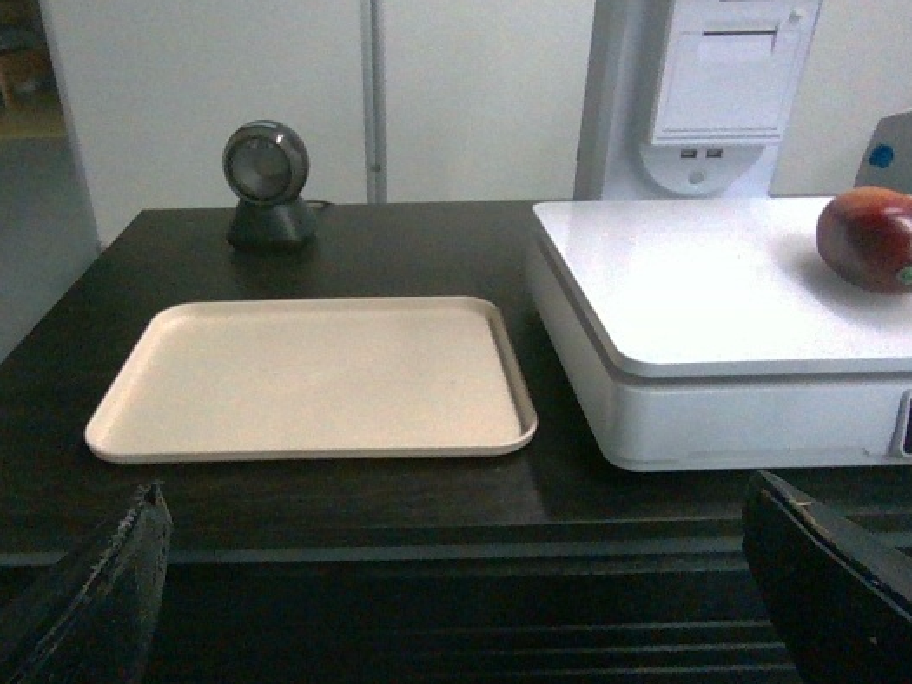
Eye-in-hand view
Relative to the end effector, the scale at pixel (692, 393) falls on the right.
The axial distance from the jaws to the scale at pixel (692, 393) is 24 cm.
